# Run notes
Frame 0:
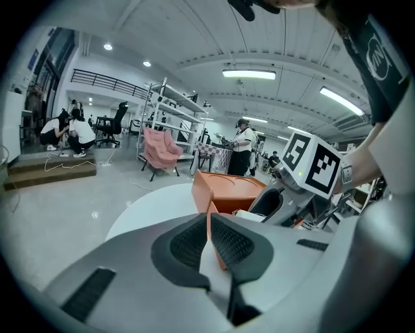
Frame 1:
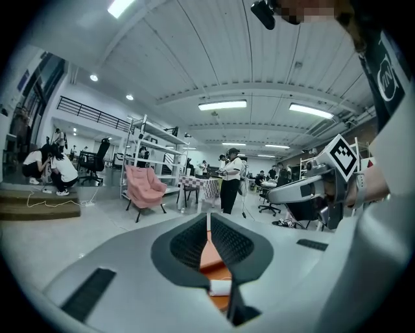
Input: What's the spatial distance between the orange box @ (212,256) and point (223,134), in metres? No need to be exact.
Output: 5.04
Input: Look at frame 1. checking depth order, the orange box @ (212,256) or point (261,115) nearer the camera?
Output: orange box @ (212,256)
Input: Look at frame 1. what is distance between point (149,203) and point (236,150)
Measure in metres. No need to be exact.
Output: 2.00
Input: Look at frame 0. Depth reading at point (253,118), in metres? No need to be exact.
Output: 4.16
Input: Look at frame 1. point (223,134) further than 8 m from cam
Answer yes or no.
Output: No
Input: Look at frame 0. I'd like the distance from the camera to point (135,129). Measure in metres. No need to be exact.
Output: 5.59
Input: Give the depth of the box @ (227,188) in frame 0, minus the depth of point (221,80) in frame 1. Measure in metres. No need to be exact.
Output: -1.50
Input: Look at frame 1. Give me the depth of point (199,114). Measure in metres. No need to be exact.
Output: 3.31
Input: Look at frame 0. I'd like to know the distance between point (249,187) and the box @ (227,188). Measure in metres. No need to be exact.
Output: 0.09
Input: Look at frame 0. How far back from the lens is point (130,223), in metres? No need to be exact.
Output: 0.15
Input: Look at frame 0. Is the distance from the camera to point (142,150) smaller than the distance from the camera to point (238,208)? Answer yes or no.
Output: No
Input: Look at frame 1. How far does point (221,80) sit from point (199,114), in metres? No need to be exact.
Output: 1.67
